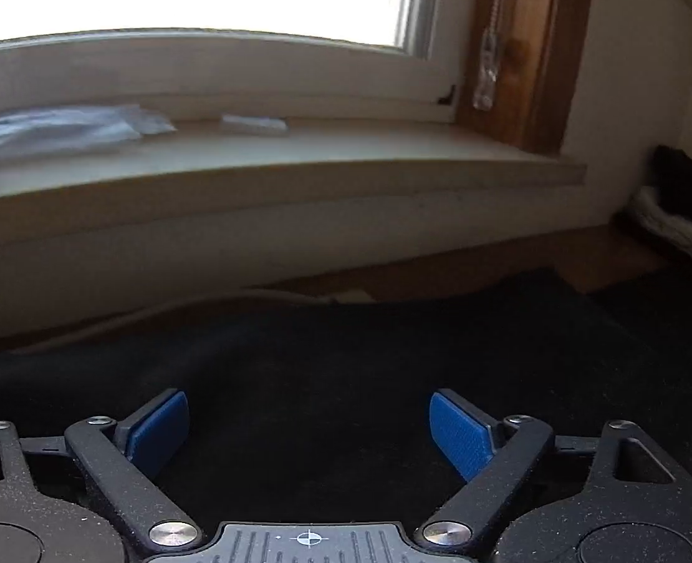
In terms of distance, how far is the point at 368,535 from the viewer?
6.2 cm

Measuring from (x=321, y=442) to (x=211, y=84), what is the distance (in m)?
0.305

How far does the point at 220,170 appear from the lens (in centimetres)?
25.7

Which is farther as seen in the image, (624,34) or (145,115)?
(624,34)

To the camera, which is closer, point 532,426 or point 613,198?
point 532,426

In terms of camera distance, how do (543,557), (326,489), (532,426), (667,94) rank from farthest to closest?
(667,94), (326,489), (532,426), (543,557)

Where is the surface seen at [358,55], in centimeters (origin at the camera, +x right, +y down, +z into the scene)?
(1.6, -22.2, 42.3)

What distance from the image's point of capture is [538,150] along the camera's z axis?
0.477 m

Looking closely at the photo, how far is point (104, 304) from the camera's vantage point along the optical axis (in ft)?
0.957

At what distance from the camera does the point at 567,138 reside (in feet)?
1.737

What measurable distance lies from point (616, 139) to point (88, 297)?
0.714m

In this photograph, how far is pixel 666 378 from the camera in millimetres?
296

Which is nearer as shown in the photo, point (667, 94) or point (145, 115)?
point (145, 115)

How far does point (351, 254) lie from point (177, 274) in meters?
0.159

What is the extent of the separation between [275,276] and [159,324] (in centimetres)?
10.9

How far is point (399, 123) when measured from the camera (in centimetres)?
46.9

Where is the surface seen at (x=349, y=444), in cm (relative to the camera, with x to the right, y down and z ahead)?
(0.2, 7.5, 20.6)

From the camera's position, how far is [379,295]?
393 mm

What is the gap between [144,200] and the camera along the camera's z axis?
23.7 cm

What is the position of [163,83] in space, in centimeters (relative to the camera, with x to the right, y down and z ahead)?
(-14.7, -16.2, 33.4)

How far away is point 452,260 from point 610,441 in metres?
0.399

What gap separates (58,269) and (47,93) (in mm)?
144

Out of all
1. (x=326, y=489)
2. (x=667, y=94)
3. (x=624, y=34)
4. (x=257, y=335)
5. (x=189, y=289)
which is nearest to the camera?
(x=326, y=489)
